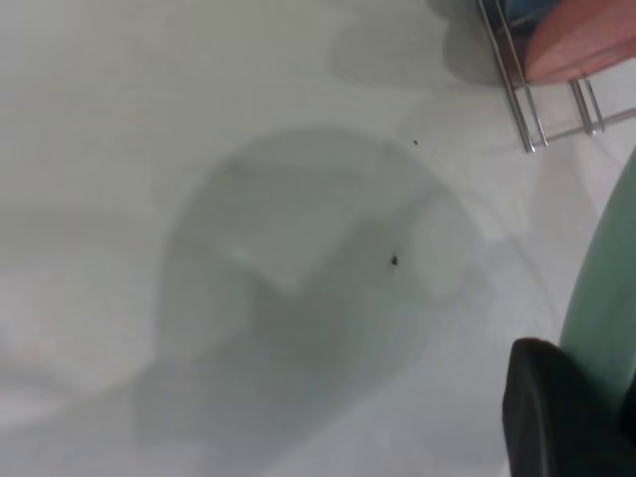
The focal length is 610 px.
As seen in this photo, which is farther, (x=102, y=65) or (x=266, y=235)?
(x=266, y=235)

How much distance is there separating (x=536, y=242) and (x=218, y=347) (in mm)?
215

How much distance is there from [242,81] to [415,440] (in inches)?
6.71

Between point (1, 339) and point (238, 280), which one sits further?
point (238, 280)

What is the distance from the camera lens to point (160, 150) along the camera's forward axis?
0.214 metres

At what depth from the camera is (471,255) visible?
0.314 meters

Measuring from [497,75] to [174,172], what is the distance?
0.216m

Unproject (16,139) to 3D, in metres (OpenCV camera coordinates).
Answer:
(-0.092, -0.032, 0.184)

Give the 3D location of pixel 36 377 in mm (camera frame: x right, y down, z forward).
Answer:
(-84, 38, 178)

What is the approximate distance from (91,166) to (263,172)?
6.7 centimetres

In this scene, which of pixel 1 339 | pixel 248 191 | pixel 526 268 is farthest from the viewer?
pixel 526 268

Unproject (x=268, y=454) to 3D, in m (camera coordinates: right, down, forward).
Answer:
(-0.020, 0.076, 0.223)

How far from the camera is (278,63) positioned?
25.3 cm

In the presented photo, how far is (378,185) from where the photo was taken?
0.279m

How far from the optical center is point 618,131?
0.440m

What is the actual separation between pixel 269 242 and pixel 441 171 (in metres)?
0.114

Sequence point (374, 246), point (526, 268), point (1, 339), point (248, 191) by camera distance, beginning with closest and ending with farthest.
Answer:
point (1, 339) → point (248, 191) → point (374, 246) → point (526, 268)

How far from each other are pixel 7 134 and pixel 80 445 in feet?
0.313

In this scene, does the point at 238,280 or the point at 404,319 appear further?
the point at 404,319

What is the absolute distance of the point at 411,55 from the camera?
0.307 meters

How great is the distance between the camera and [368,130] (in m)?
0.280

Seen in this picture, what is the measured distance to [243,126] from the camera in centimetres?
23.8

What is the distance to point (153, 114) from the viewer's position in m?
0.214
